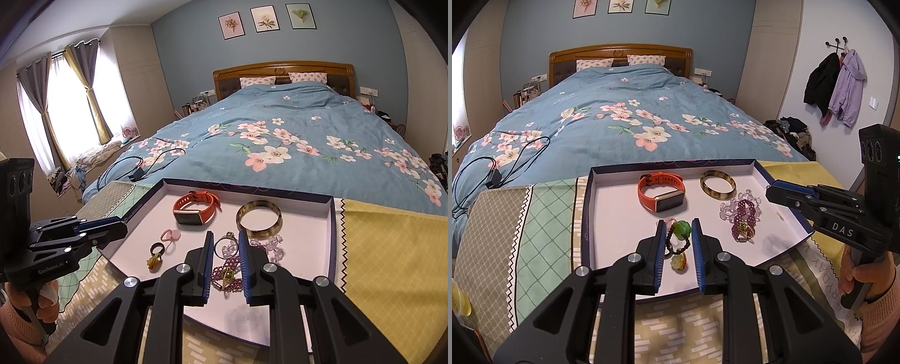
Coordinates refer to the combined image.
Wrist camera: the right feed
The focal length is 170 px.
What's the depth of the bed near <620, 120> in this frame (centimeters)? Approximately 53.5 cm.
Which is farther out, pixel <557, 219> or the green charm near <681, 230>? That's pixel <557, 219>.
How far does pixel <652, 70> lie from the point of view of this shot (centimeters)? 151.2 cm or so.
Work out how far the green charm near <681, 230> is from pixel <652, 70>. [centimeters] Straight line: 184.1 cm.
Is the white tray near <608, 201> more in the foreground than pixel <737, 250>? no
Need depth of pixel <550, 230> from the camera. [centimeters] The camera is 17.1 cm from pixel <550, 230>.
